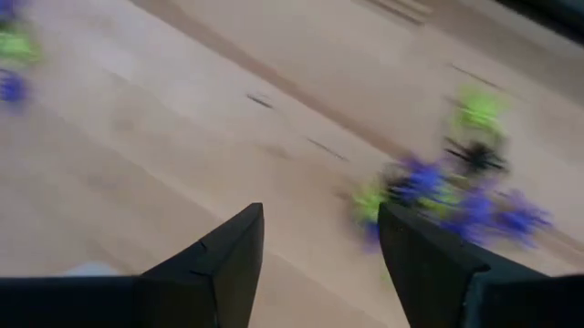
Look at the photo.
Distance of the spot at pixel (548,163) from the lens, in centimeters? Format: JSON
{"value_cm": 16}
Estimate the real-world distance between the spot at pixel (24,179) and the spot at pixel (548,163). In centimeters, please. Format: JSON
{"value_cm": 33}
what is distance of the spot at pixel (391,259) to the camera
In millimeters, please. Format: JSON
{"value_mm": 94}
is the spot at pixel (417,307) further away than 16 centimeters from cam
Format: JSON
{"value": false}
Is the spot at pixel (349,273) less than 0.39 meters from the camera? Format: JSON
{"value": true}
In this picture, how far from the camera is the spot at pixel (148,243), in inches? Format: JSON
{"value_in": 8}
